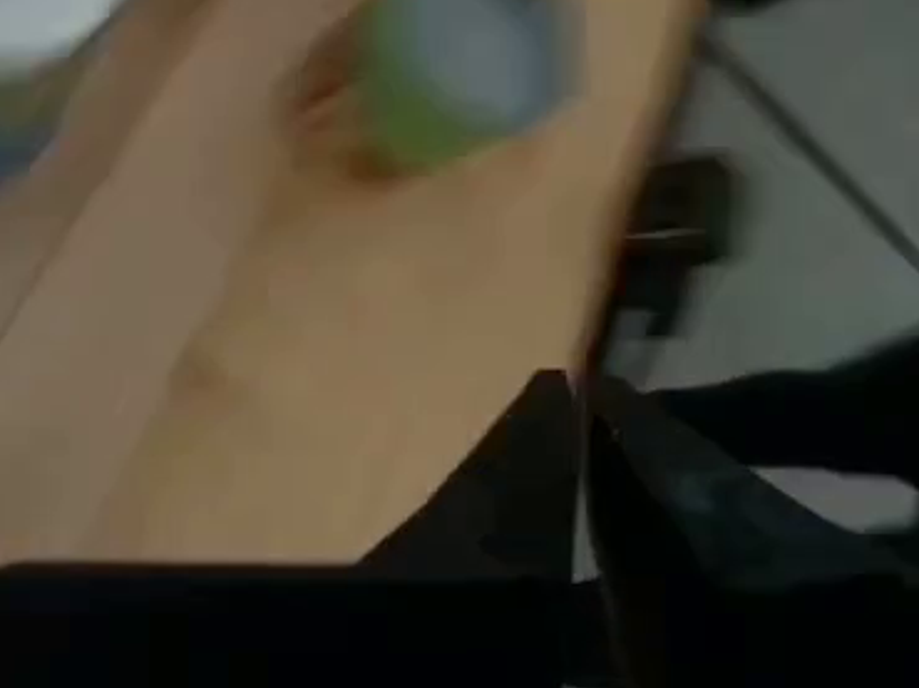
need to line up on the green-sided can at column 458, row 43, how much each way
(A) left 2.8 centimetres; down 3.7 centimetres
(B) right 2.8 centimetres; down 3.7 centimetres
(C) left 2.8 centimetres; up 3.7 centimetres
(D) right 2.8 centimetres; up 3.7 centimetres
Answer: (C)
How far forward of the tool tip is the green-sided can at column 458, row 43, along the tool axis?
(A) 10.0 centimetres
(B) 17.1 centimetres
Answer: (B)
